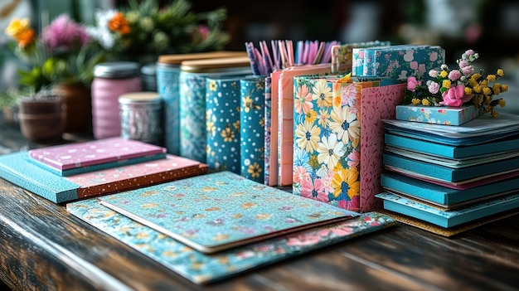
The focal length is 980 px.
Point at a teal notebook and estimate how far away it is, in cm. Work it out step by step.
Pixel: (223, 259)
Opposite edges: (69, 211), (395, 224)
Span in the image = sqrt((395 - 69)^2 + (224 - 211)^2) = 326 px
Actual span: about 29.4 cm
Distance = focal length * actual span / span in the image = 980 * 29.4 / 326 = 88.4 cm
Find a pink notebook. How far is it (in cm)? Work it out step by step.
Pixel: (94, 155)
Opposite edges: (33, 160), (164, 150)
Span in the image = sqrt((164 - 33)^2 + (160 - 150)^2) = 131 px
Actual span: about 15.4 cm
Distance = focal length * actual span / span in the image = 980 * 15.4 / 131 = 115.2 cm
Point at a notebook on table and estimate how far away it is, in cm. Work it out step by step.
Pixel: (223, 211)
Opposite edges: (99, 199), (357, 214)
Span in the image = sqrt((357 - 99)^2 + (214 - 199)^2) = 258 px
Actual span: about 25.3 cm
Distance = focal length * actual span / span in the image = 980 * 25.3 / 258 = 96.1 cm
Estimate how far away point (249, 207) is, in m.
0.959
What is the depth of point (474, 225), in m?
0.934
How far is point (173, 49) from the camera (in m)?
1.427
